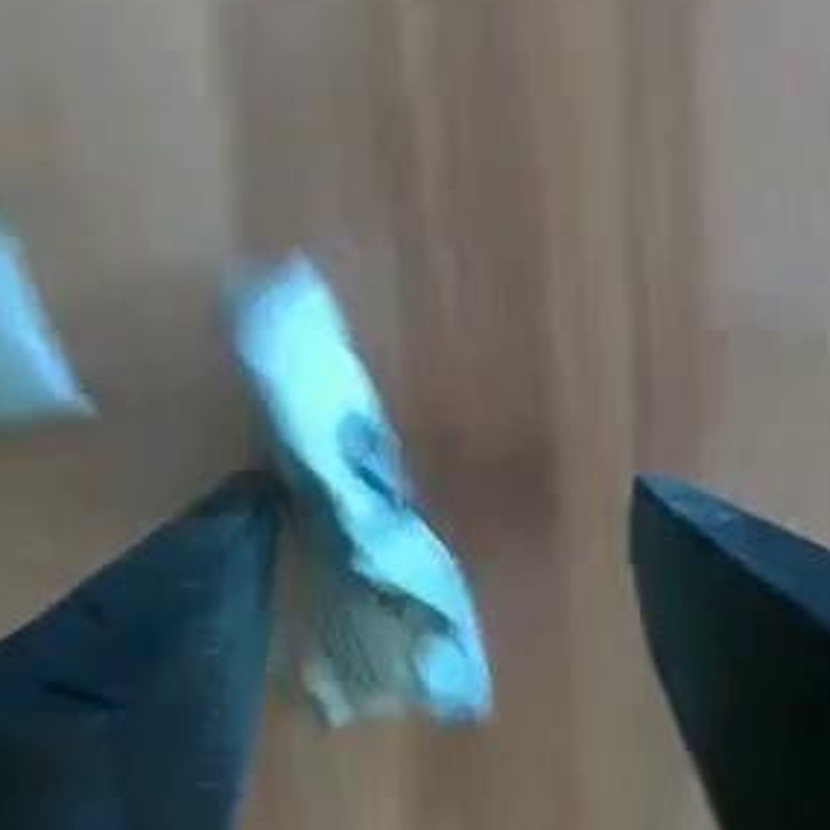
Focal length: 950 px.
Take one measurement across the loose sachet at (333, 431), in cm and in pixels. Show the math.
Physical size ≈ 5.8 cm
Edge pixels: (296, 255), (395, 718)
Size in pixels = sqrt((395 - 296)^2 + (718 - 255)^2) = 473 px
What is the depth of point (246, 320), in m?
0.106
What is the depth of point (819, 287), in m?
0.111
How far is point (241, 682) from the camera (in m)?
0.088
